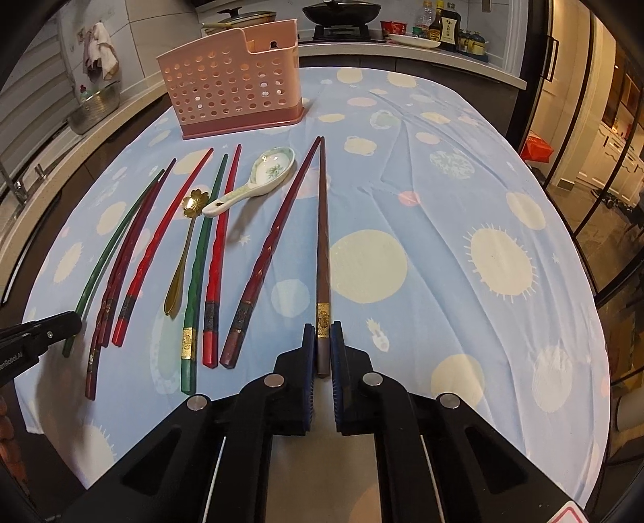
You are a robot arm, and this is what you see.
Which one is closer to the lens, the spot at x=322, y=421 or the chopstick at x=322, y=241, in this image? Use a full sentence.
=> Of the spot at x=322, y=421 and the chopstick at x=322, y=241, the camera is closer to the spot at x=322, y=421.
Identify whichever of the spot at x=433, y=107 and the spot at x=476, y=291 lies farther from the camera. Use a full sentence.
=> Of the two, the spot at x=433, y=107 and the spot at x=476, y=291, the farther is the spot at x=433, y=107.
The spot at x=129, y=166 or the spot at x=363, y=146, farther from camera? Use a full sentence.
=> Depth comparison of the spot at x=129, y=166 and the spot at x=363, y=146: the farther is the spot at x=129, y=166.
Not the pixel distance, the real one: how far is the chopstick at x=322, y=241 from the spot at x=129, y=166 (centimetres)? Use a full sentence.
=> The segment joining the chopstick at x=322, y=241 and the spot at x=129, y=166 has a length of 35.8cm.
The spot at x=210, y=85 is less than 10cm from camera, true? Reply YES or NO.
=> NO
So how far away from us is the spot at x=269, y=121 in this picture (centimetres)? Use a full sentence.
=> The spot at x=269, y=121 sits 27.7cm from the camera.
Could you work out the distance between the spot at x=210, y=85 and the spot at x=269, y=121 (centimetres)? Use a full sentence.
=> The Euclidean distance from the spot at x=210, y=85 to the spot at x=269, y=121 measures 9.7cm.
